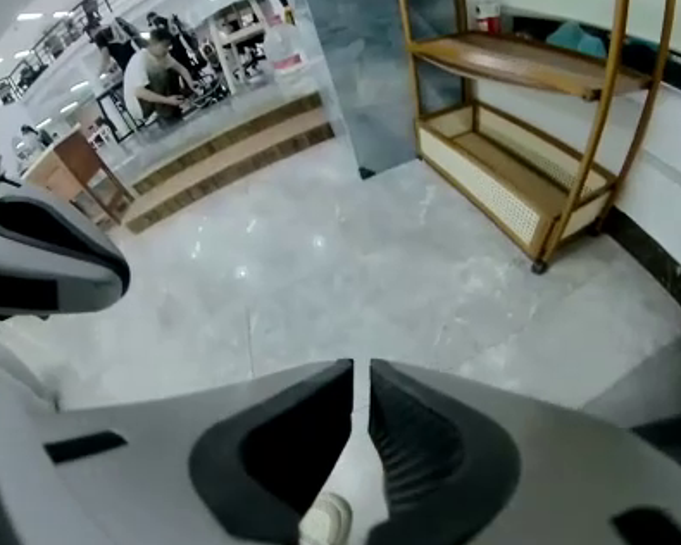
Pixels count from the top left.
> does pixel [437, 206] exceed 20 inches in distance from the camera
yes
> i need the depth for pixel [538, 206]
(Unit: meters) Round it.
Pixel [538, 206] sits about 0.48 meters away.
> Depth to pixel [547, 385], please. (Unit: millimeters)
Looks like 446 millimeters.
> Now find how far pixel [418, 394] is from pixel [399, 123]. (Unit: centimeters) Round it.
I'd say 104 centimeters.
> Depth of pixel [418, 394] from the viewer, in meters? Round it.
I'd estimate 0.09 meters.
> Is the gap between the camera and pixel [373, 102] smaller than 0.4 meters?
no
